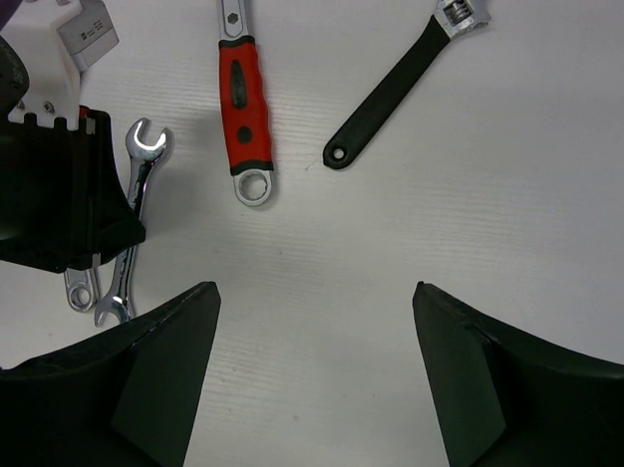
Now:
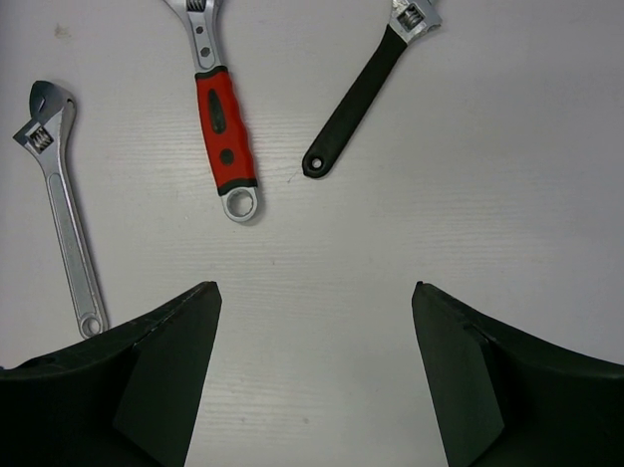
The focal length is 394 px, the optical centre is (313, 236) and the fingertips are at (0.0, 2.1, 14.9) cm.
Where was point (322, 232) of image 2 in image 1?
[335, 227]
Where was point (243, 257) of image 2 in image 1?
[249, 243]
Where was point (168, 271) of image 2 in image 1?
[168, 248]
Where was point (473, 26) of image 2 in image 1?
[523, 29]
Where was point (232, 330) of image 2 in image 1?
[230, 317]
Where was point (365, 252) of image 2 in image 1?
[377, 252]
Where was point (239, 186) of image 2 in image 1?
[254, 168]
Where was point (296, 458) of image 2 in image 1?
[281, 454]
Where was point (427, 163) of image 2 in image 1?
[454, 169]
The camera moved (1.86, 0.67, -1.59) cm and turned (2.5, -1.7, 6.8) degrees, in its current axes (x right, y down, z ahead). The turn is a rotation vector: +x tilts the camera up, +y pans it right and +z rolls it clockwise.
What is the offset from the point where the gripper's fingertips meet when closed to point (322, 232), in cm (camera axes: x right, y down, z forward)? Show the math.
In image 1: (335, 227)
Lens distortion: small
With the camera's turn undone = (335, 227) rotated by (-2.5, 1.7, -6.8) degrees = (347, 241)
Disparity in x = 347 - 322 = 25 px
Pixels from centre = 347 - 313 = 34 px
Depth = (focal length × move right - pixels from centre × move ahead) / disparity = (394 × 1.86 - 34 × (-1.59)) / 25 = (732.84 - (-54.06)) / 25 = 786.9 / 25 = 31.5 cm
Right of the camera = (x - centre x) × depth / focal length = (322 - 313) × 31.5 / 394 = 0.7 cm
Down from the camera = (y - centre y) × depth / focal length = (232 - 236) × 31.5 / 394 = -0.3 cm
From the fingertips = (right, down, depth) - fingertips = (0.7, -0.3, 31.5) - (0.0, 2.1, 14.9) = (0.7, -2.4, 16.6) cm
Is that point where the fingertips would close? no
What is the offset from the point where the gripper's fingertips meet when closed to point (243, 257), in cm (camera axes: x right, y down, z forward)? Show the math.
In image 1: (249, 243)
Lens distortion: small
With the camera's turn undone = (249, 243) rotated by (-2.5, 1.7, -6.8) degrees = (263, 267)
Disparity in x = 263 - 243 = 20 px
Pixels from centre = 263 - 313 = -50 px
Depth = (focal length × move right - pixels from centre × move ahead) / disparity = (394 × 1.86 - (-50) × (-1.59)) / 20 = (732.84 - 79.5) / 20 = 653.34 / 20 = 32.7 cm
Right of the camera = (x - centre x) × depth / focal length = (243 - 313) × 32.7 / 394 = -5.8 cm
Down from the camera = (y - centre y) × depth / focal length = (257 - 236) × 32.7 / 394 = 1.7 cm
From the fingertips = (right, down, depth) - fingertips = (-5.8, 1.7, 32.7) - (0.0, 2.1, 14.9) = (-5.8, -0.4, 17.8) cm
Is that point where the fingertips would close? no
